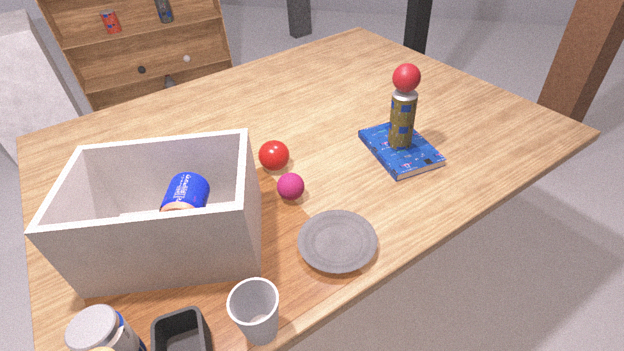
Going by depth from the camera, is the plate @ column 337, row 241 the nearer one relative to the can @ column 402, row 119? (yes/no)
yes
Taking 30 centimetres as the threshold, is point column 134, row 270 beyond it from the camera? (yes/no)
yes
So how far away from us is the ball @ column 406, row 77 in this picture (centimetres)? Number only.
72.8
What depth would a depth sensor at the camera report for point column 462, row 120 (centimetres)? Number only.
94.6
